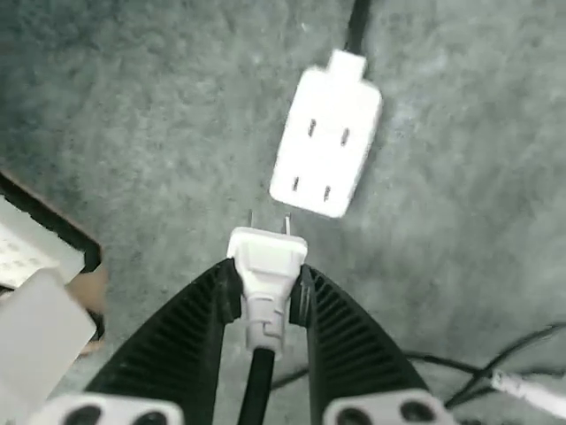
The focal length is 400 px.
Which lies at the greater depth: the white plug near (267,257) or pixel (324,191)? pixel (324,191)
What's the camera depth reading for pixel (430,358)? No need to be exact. 21 centimetres
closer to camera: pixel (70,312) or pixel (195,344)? pixel (195,344)
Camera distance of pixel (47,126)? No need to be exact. 18 centimetres
